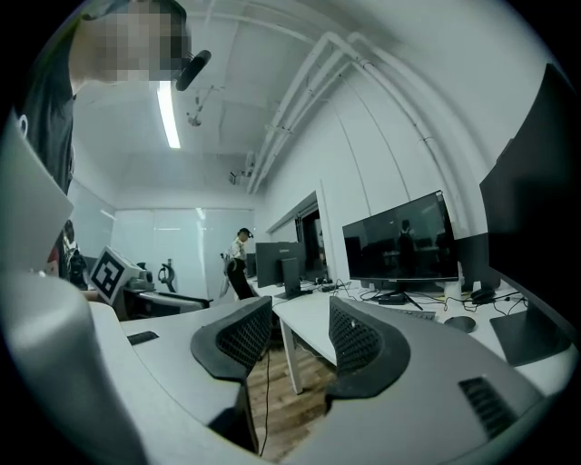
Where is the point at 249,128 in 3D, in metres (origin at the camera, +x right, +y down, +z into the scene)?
(-0.991, -2.176, 2.434)

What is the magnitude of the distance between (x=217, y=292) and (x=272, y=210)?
7.546 feet

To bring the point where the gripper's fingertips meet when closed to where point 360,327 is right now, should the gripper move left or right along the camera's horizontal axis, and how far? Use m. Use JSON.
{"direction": "right", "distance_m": 0.042}

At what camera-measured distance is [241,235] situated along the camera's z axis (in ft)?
8.362

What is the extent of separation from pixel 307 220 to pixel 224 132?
8.730 feet

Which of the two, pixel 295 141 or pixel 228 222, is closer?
pixel 295 141

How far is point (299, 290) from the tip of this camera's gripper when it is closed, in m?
1.068

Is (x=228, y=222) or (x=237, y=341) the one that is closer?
(x=237, y=341)

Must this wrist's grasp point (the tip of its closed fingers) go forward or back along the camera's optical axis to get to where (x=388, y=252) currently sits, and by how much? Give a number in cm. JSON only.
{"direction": "forward", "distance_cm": 51.8}

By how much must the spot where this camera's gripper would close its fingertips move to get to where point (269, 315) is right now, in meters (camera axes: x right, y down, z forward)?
(-0.013, 0.011, -0.013)

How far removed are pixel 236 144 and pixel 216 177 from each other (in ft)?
3.374

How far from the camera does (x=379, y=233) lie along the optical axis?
0.669m

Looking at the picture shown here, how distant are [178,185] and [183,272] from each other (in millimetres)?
2160

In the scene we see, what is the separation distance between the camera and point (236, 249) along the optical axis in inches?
89.99

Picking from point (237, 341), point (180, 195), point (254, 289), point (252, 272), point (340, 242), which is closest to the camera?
point (237, 341)

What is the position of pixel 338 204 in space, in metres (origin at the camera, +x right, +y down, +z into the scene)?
(0.405, -0.253, 1.276)

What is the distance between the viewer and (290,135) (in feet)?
6.837

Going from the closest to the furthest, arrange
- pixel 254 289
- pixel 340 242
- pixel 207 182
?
pixel 340 242
pixel 254 289
pixel 207 182

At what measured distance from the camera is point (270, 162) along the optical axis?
7.968ft

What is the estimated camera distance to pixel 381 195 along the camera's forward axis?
2.869 ft

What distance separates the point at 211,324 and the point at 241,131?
136.76 inches

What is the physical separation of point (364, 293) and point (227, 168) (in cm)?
412.6

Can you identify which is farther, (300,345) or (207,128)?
(207,128)

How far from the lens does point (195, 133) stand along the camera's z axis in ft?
7.471

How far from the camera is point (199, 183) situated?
302.3 centimetres

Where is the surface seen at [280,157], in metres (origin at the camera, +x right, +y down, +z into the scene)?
(-0.335, -1.549, 2.680)

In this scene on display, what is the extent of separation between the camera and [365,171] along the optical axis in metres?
0.986
